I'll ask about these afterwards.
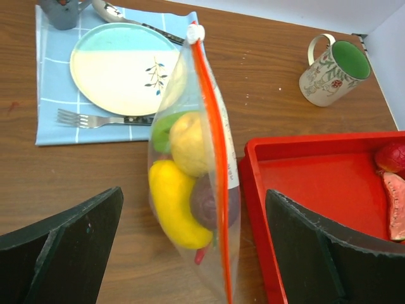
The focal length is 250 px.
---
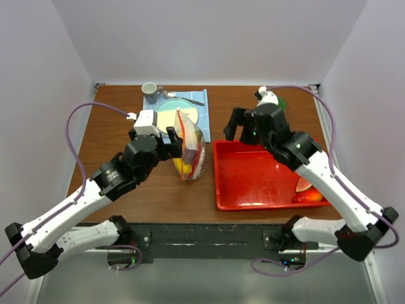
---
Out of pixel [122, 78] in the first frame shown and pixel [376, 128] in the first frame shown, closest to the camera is pixel [122, 78] in the first frame shown.
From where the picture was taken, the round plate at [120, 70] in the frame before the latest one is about 0.451 m away.
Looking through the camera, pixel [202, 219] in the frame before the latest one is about 0.263 m away.
